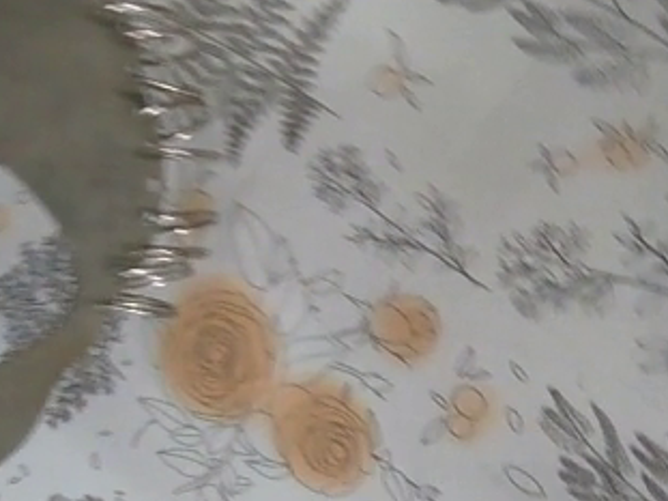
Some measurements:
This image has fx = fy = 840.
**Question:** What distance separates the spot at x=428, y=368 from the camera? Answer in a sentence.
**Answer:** The range from the camera to the spot at x=428, y=368 is 22 centimeters.

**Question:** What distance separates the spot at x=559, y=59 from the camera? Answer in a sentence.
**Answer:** The range from the camera to the spot at x=559, y=59 is 21 centimeters.

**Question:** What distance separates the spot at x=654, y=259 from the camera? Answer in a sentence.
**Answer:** The range from the camera to the spot at x=654, y=259 is 20 centimeters.

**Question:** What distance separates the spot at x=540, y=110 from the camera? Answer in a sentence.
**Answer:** The range from the camera to the spot at x=540, y=110 is 21 centimeters.

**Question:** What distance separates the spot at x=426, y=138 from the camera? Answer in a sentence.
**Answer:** The range from the camera to the spot at x=426, y=138 is 22 centimeters.

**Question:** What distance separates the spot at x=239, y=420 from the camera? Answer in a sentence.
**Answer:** The range from the camera to the spot at x=239, y=420 is 24 centimeters.

